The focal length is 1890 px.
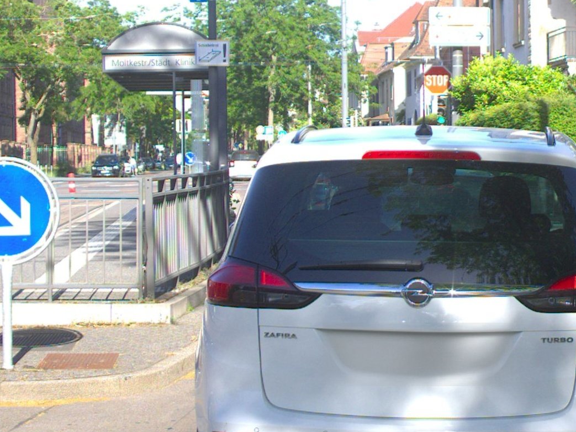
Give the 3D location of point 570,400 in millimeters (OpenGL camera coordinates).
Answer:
(1031, -673, -6900)

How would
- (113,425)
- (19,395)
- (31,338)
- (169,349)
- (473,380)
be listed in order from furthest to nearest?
1. (31,338)
2. (169,349)
3. (19,395)
4. (113,425)
5. (473,380)

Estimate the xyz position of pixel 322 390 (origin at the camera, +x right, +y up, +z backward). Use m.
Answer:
(0.13, -0.63, -6.93)

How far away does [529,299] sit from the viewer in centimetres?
688

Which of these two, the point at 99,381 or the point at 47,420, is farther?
the point at 99,381

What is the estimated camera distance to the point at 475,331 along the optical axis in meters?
6.85

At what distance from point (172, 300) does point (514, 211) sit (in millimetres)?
8598

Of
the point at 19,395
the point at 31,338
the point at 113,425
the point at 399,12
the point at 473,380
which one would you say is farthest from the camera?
the point at 399,12

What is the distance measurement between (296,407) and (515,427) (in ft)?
2.66

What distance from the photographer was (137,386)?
11631mm

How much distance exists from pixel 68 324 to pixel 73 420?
386cm

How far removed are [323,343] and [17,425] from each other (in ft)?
16.4

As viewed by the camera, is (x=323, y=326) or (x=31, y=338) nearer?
(x=323, y=326)

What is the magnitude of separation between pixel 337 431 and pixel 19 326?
803 centimetres

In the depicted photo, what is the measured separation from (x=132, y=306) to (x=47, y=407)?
3.59 m

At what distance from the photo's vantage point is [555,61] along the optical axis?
6336 centimetres

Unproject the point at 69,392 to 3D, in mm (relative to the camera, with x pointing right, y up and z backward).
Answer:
(-1326, -1066, -11611)

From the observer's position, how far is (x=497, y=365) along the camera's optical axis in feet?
22.2

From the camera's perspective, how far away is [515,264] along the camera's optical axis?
6.86m

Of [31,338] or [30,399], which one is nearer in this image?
[30,399]

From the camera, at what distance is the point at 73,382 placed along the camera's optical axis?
38.0 feet

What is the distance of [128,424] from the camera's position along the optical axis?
11.0m

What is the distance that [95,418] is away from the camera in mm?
11603
